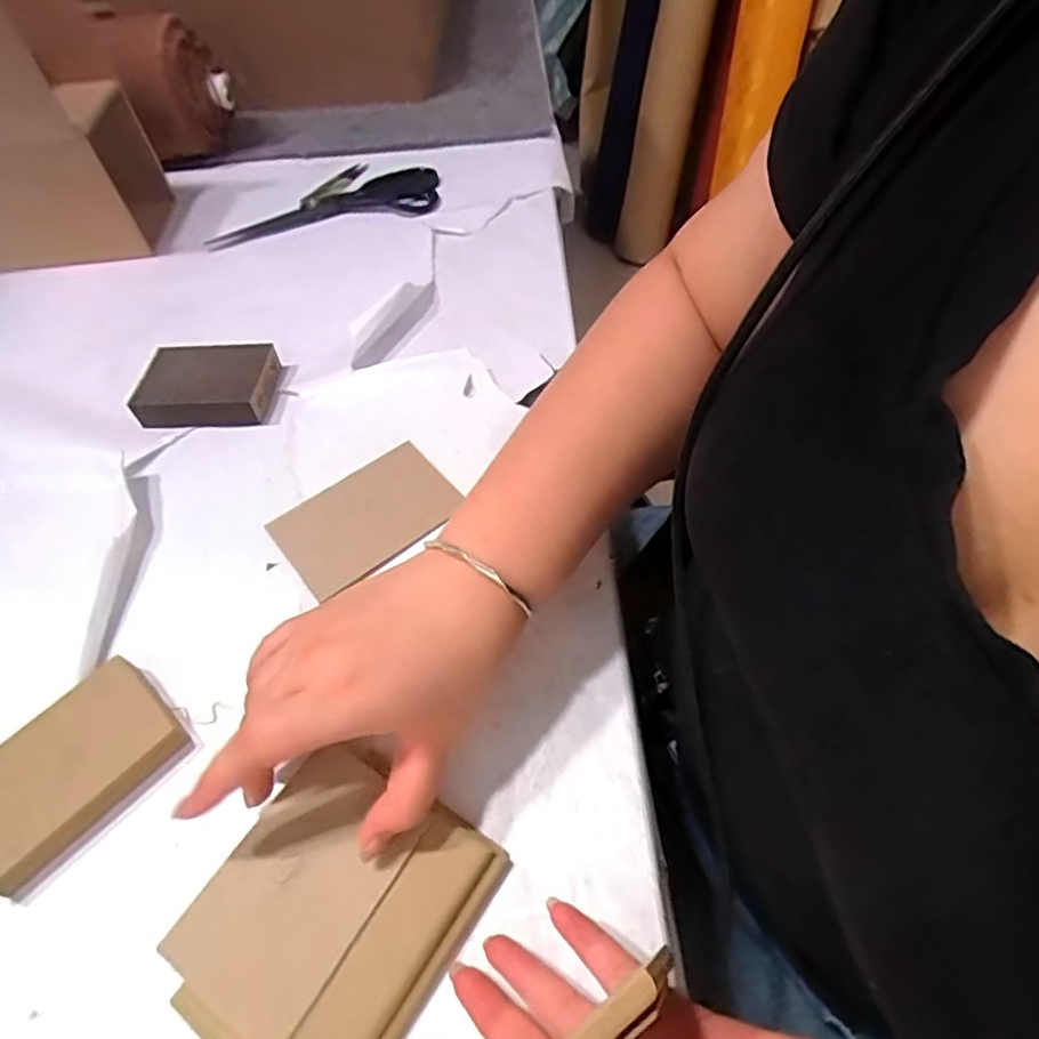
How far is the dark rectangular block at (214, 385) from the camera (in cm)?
52.4
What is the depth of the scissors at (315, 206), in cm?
69.7
